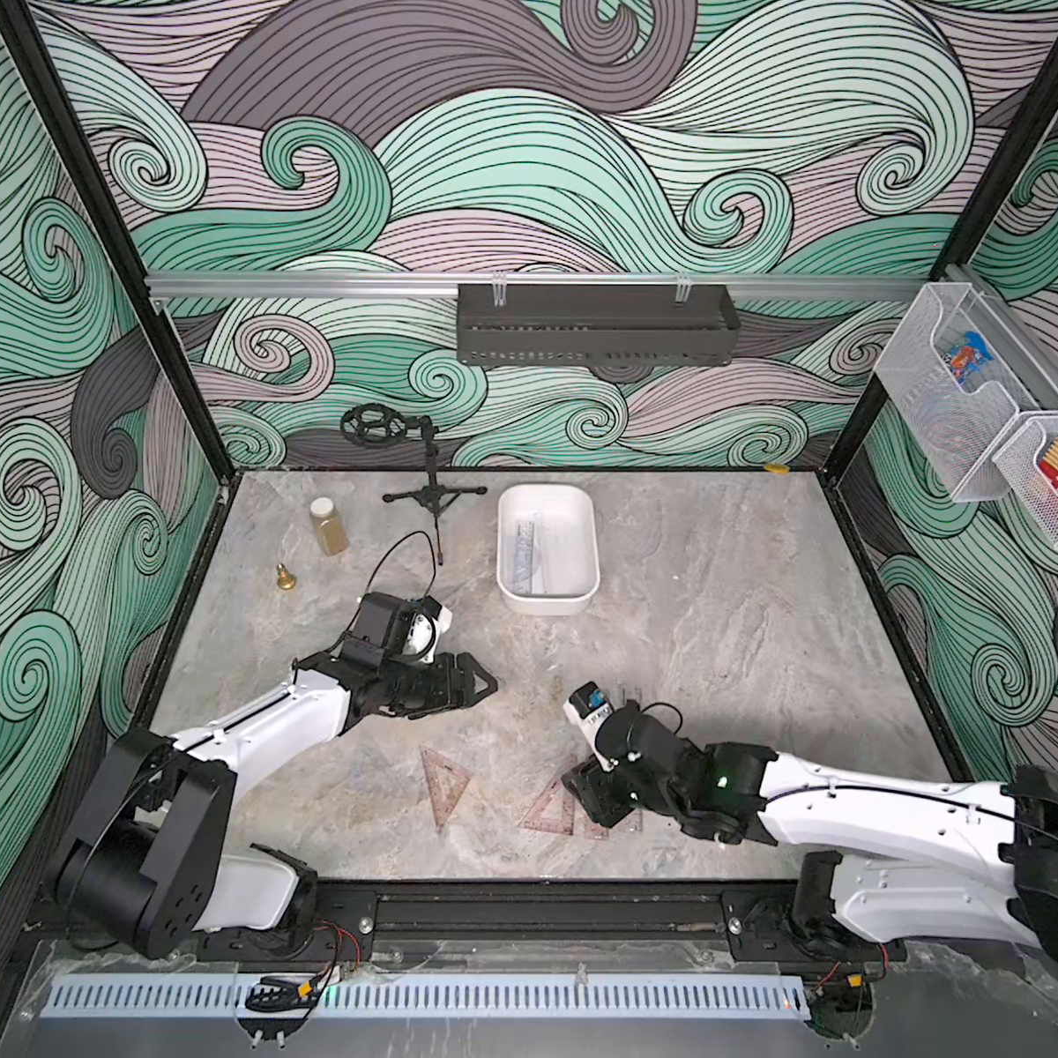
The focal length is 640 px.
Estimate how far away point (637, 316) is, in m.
0.973
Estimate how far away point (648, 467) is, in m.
1.271
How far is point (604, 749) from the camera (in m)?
0.633
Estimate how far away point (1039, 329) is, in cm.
80.3
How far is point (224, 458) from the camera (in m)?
1.230
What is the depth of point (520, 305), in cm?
97.4
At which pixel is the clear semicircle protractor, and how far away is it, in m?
(525, 553), 1.107 m
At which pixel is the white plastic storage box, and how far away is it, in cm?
(549, 534), 113.6 cm
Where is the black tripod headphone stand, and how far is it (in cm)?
(375, 425), 95.5 cm
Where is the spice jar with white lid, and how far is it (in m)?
(332, 540), 1.087 m
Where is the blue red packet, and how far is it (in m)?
(966, 358), 0.853 m
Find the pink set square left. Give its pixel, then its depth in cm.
(447, 783), 85.6 cm
